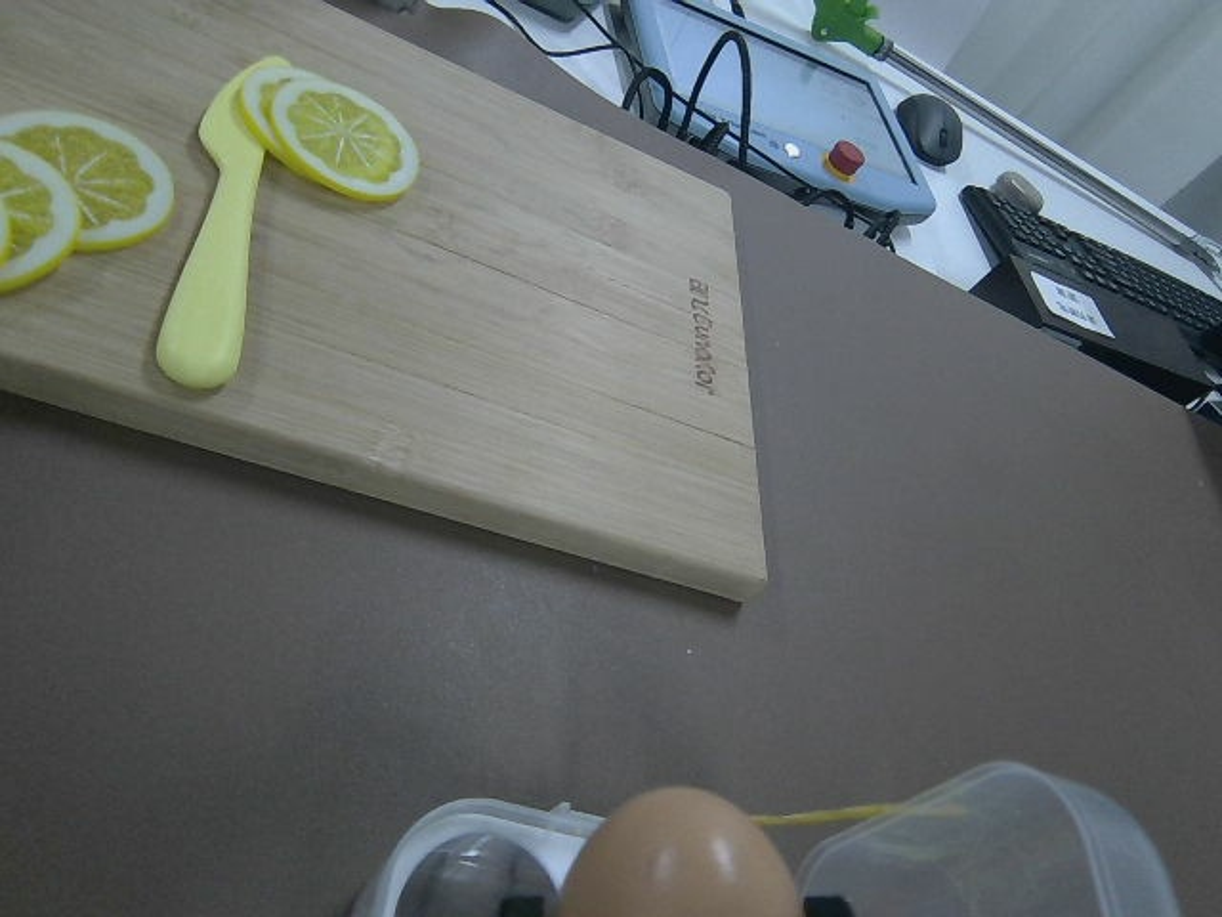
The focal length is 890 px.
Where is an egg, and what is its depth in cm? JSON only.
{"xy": [676, 851], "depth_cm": 14.7}
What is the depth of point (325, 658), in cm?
24.9
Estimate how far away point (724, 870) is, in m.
0.145
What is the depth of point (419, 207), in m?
0.348
